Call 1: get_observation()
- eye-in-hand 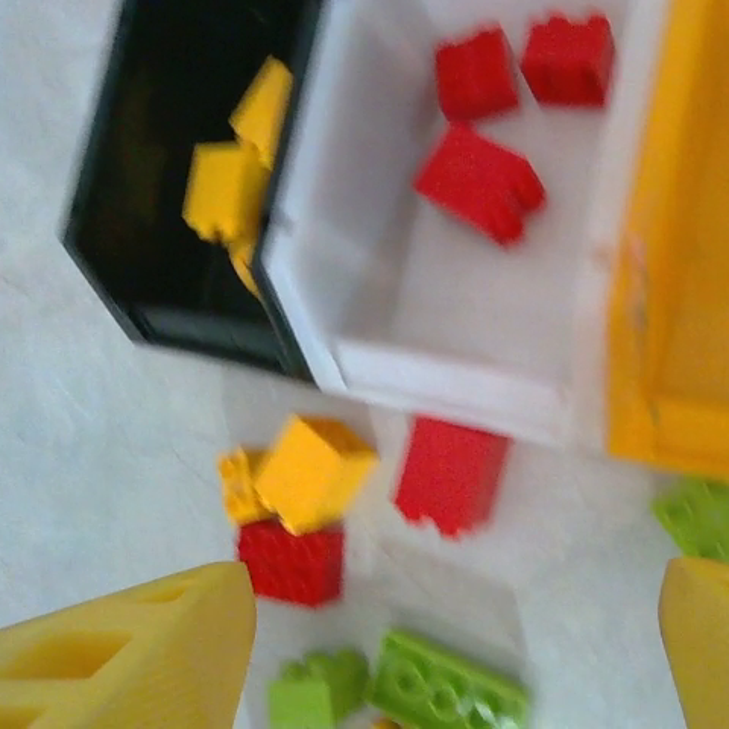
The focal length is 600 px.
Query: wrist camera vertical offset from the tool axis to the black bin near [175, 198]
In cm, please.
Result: up: 1.6
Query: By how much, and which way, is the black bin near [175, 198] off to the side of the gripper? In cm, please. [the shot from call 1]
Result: left: 14.0
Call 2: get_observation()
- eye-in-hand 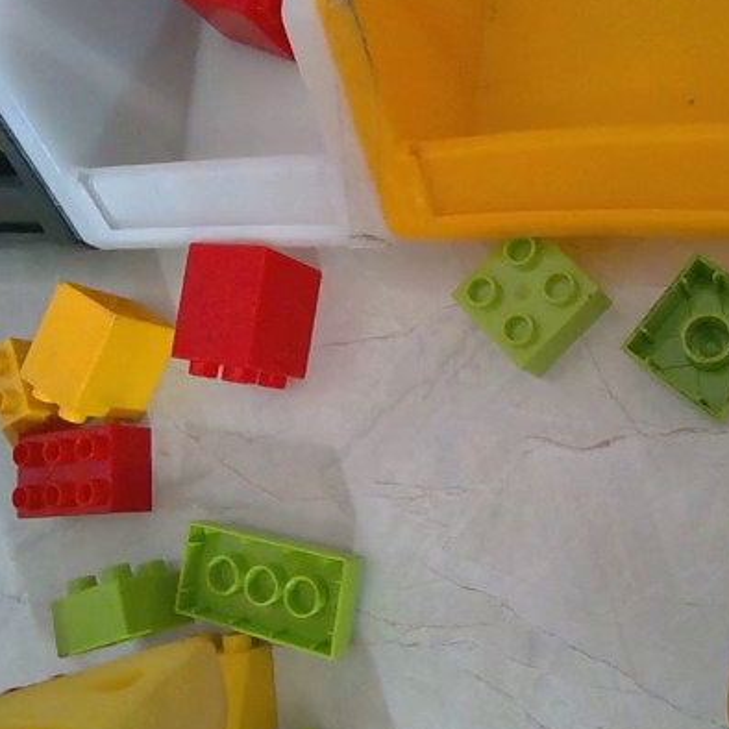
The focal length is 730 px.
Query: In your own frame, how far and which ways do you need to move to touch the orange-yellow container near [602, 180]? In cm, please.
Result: right: 3.2, up: 4.3, forward: 11.7
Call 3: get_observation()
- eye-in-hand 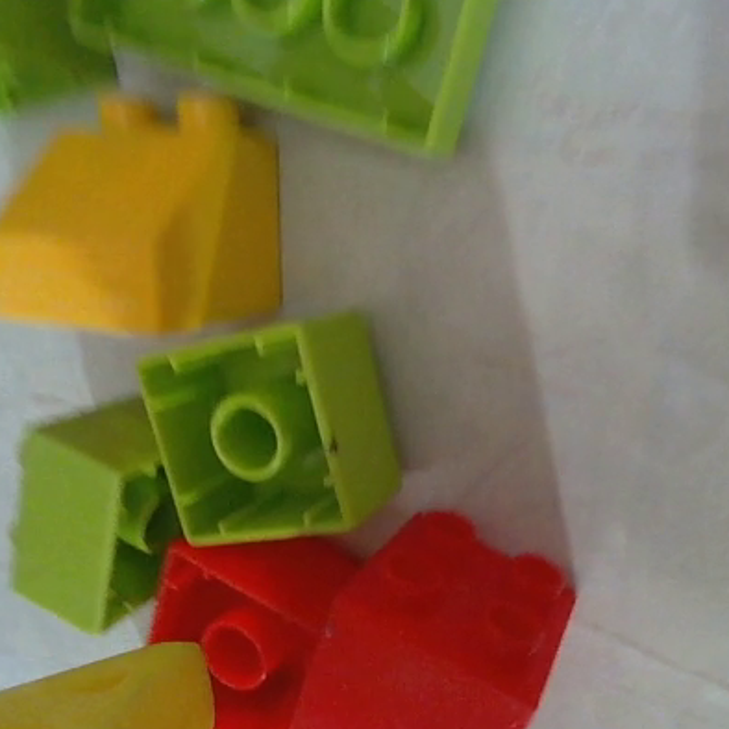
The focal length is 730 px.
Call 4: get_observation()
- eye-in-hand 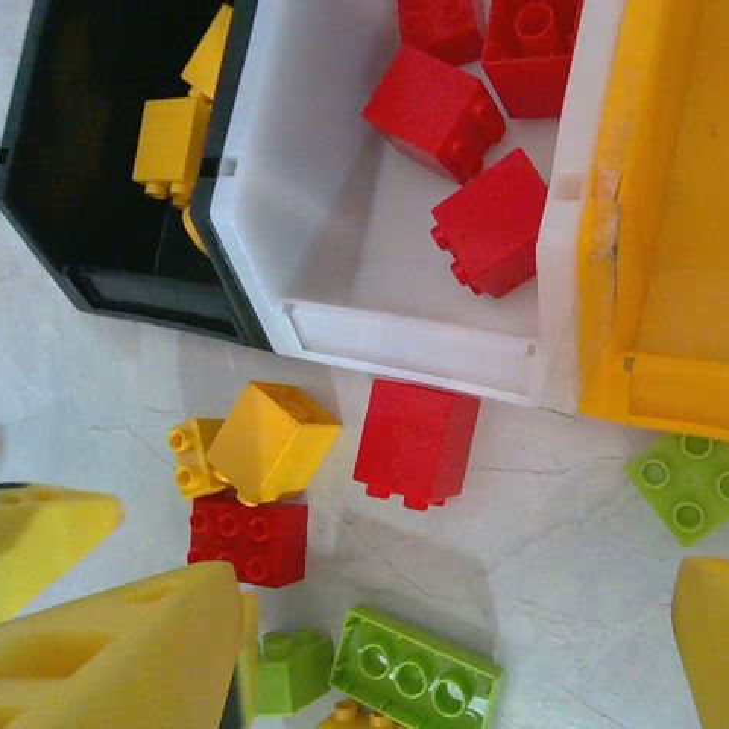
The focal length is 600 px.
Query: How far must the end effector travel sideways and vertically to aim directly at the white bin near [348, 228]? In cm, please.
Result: left: 4.3, up: 1.4
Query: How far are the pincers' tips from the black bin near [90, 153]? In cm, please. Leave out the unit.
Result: 27.1
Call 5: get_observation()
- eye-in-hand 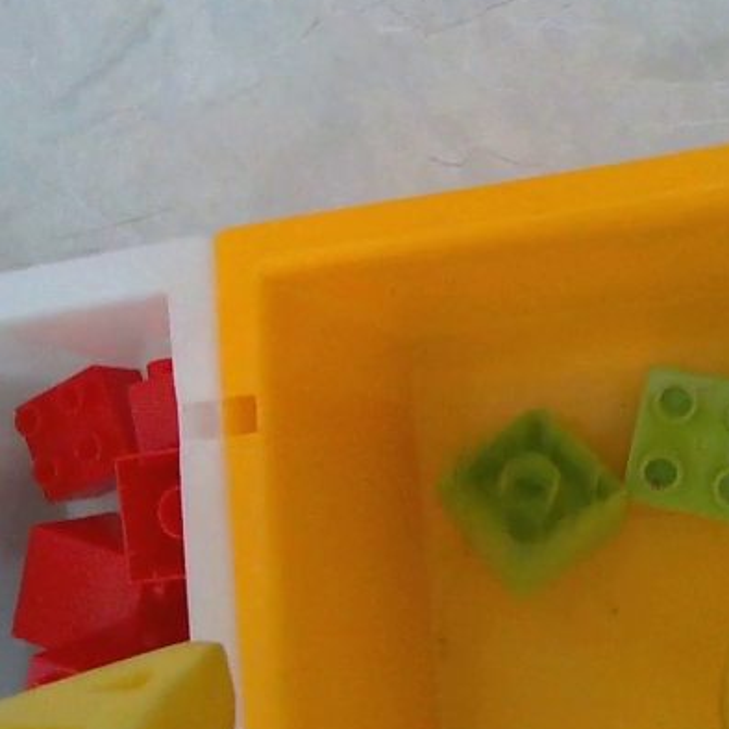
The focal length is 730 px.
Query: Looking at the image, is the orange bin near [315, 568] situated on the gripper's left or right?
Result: left
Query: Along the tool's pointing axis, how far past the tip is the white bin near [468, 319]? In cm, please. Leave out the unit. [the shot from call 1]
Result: 17.7
